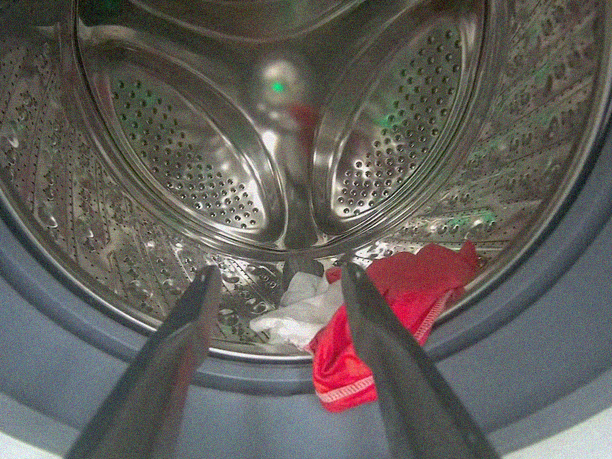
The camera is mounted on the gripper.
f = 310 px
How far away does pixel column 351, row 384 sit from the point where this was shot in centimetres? 17.4
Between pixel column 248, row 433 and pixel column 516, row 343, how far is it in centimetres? 15.2
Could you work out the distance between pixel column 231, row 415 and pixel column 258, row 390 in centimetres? 2.3
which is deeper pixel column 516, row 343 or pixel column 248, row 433 pixel column 248, row 433
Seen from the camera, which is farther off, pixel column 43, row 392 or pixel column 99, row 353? pixel column 99, row 353
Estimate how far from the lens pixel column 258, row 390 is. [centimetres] 19.6
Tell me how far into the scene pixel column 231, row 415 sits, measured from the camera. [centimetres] 18.2
